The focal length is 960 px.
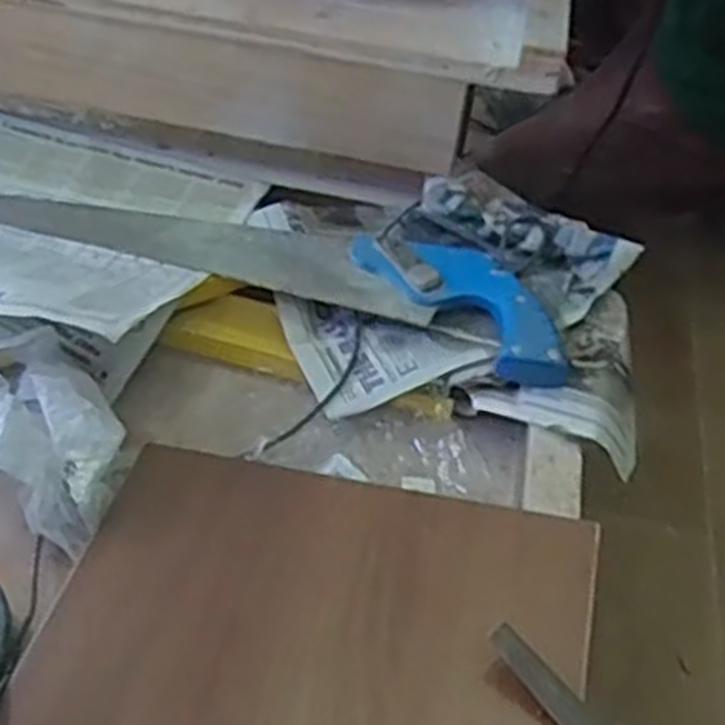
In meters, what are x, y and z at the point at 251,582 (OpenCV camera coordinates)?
(-0.061, 0.120, 0.528)

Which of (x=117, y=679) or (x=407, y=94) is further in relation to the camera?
(x=407, y=94)

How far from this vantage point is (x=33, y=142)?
0.799 meters

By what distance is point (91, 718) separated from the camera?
18.32 inches

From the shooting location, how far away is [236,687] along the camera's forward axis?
48.5 cm

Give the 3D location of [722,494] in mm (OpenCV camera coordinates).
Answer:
(419, 154, 1139)

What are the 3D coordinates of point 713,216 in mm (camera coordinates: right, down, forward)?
(522, -218, 1440)

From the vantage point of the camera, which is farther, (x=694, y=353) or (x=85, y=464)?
(x=694, y=353)

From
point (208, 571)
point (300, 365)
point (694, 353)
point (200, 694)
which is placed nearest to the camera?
point (200, 694)

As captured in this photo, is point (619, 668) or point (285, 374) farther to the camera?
point (619, 668)

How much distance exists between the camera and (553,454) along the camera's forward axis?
0.623 m

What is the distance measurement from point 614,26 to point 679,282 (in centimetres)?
42.1

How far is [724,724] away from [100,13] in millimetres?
853

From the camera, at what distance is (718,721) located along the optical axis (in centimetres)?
94.9

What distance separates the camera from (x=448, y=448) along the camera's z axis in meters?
0.662

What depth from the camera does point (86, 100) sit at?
77.9 centimetres

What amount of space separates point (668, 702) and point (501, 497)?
17.29 inches

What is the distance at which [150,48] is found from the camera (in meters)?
0.726

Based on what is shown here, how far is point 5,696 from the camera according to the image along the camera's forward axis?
0.493 metres

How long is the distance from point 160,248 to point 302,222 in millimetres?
116

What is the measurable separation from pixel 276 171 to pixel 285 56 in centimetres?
11.7

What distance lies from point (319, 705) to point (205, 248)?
0.371 metres

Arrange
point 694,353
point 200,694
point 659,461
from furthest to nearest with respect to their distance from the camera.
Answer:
point 694,353
point 659,461
point 200,694
